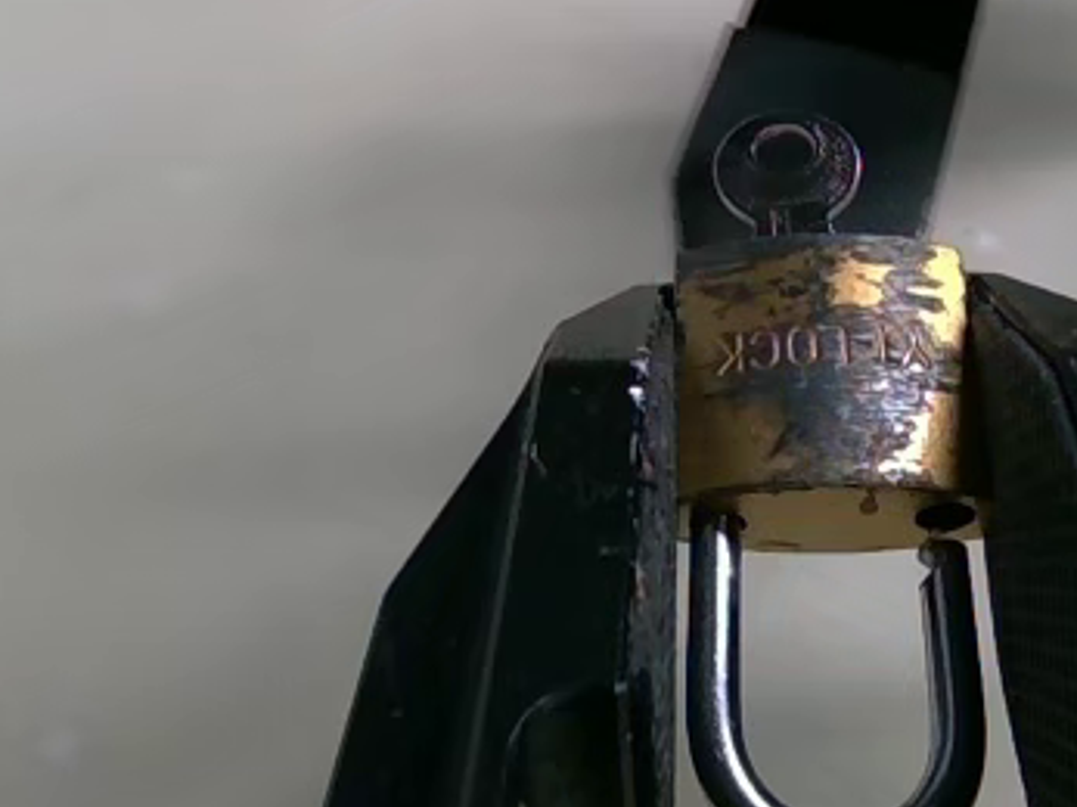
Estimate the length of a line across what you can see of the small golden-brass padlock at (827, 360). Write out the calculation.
Real size ≈ 2.5 cm
Edges: (827, 237), (827, 550)
Apparent size = 550 - 237 = 313 px
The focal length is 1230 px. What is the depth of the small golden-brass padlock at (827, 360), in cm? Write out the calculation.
Depth = focal length * real size / apparent size = 1230 * 2.5 / 313 = 9.8 cm
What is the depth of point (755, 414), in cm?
8.9
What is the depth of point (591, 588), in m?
0.062
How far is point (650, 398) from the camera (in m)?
0.079
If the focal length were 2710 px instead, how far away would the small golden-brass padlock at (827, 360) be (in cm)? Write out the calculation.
Depth = focal length * real size / apparent size = 2710 * 2.5 / 313 = 21.6 cm
